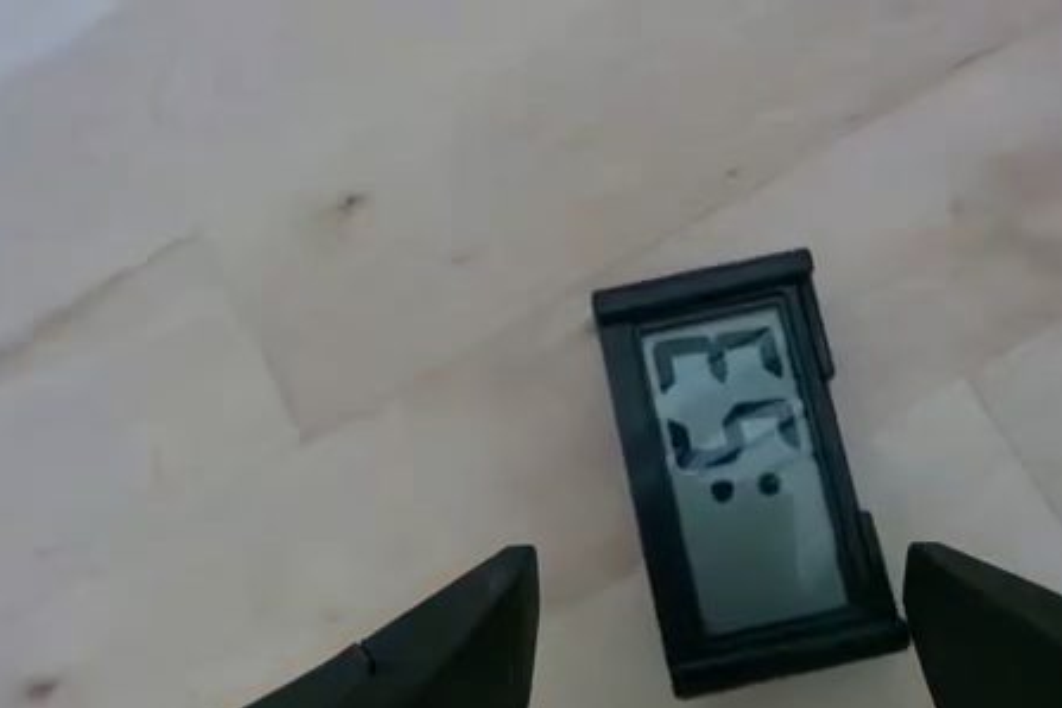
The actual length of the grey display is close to 46 millimeters.
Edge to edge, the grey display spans 22 millimeters.
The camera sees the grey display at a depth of 119 millimeters.
